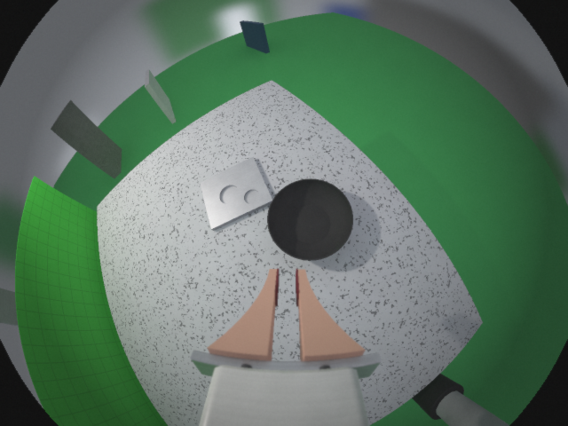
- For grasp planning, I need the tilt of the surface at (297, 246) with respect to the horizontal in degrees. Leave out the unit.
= 33
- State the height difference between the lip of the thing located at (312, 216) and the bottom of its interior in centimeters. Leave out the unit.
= 3.6
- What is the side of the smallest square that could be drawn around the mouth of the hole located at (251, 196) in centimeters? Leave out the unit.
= 3.1
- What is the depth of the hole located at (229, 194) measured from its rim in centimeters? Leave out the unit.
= 0.6
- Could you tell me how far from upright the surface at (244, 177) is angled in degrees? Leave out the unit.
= 90
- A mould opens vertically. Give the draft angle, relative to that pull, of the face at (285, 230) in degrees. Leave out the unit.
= 58
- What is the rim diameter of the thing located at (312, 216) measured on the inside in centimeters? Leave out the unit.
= 13.3
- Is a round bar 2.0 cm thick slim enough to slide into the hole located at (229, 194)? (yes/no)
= yes
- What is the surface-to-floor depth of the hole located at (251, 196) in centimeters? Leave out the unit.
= 0.5
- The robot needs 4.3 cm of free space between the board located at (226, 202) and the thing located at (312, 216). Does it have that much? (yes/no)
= no
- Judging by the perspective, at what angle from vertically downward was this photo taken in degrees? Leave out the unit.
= 22
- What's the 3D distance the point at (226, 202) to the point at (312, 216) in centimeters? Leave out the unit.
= 16.9
